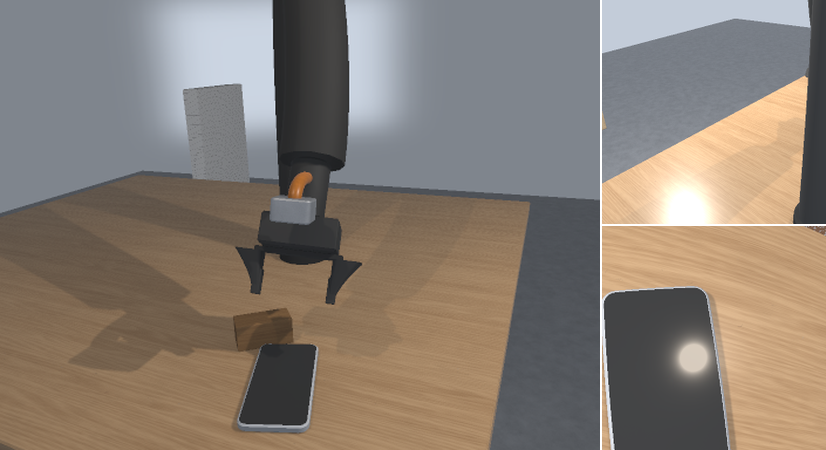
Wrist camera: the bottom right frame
> The phone at pixel (x=665, y=405) is less than 30 cm from camera, true? Yes or no?
Yes.
> Depth to the surface at (x=678, y=413), please. In centimeters, please.
16.6
> Please report the distance between the lens and the surface at (x=798, y=227). In centimeters, please.
24.9
> does the camera sit more than 30 cm from the surface at (x=670, y=288)
Yes or no?
No.
> Not the pixel distance, the real one: how far is the phone at pixel (x=665, y=405) from the surface at (x=798, y=227)? In centimeters, please.
19.2
> How far away from the viewer does the surface at (x=703, y=323) sit? In centimeters, please.
18.7
> How much is the distance from the surface at (x=670, y=288) to the surface at (x=678, y=413)? In centimeters, please.
8.0
